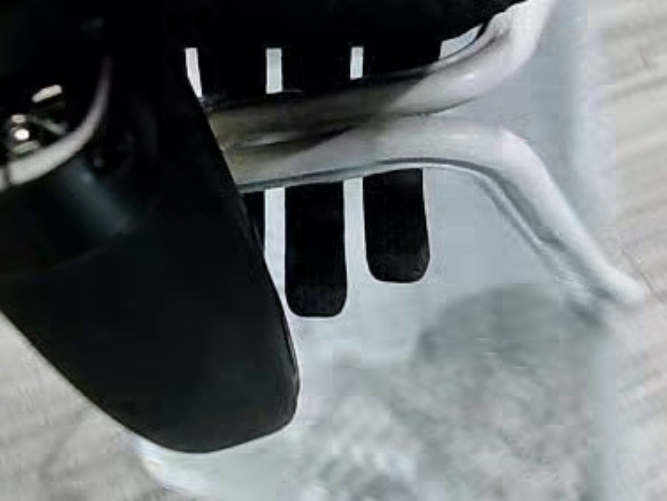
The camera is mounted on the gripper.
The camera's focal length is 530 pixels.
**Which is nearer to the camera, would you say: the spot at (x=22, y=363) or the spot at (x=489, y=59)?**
the spot at (x=489, y=59)

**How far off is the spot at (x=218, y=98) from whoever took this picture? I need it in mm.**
about 91 millimeters

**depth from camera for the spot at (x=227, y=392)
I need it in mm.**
about 86 millimeters

